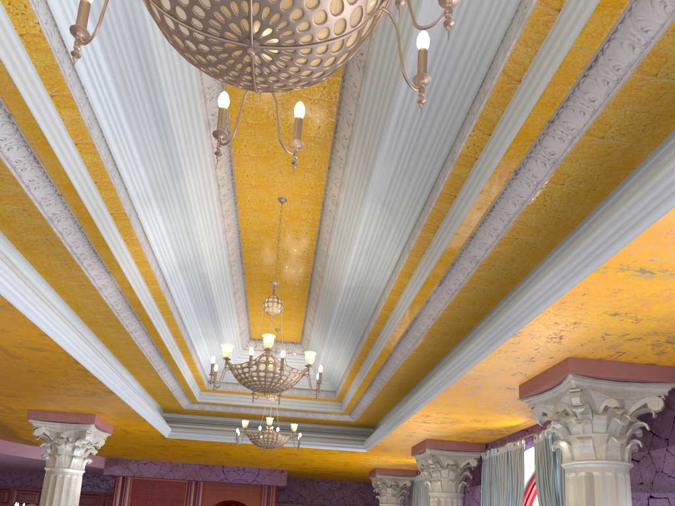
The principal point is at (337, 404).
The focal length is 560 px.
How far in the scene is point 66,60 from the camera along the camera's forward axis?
3.30 meters

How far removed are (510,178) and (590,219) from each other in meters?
0.69

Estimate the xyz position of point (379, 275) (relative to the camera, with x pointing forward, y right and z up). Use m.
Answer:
(6.14, 0.46, 1.40)

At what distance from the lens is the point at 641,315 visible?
13.3ft

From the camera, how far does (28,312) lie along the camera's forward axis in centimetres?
474

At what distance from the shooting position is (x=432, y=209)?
4.42 meters

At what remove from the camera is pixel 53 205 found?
417 cm

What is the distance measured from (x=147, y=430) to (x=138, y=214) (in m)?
6.04

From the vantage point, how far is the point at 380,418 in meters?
10.9

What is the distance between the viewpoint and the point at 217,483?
632 inches

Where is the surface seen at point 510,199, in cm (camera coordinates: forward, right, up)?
(379, 116, 137)

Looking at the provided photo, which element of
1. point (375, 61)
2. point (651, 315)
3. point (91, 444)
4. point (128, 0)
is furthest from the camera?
point (91, 444)

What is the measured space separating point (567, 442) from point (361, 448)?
641 cm

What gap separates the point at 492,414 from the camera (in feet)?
24.6

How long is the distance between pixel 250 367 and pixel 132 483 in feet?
40.1

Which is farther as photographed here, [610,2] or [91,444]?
[91,444]

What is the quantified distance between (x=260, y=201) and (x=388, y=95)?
7.85 ft

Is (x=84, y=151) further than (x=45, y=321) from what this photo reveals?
No

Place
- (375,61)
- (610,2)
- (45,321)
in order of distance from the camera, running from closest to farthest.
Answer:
(610,2) < (375,61) < (45,321)

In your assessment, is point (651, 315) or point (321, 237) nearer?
point (651, 315)

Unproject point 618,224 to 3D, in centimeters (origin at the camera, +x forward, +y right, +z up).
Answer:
(308, 153, 98)

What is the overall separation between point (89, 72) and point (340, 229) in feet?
9.09

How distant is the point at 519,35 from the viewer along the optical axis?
9.38ft
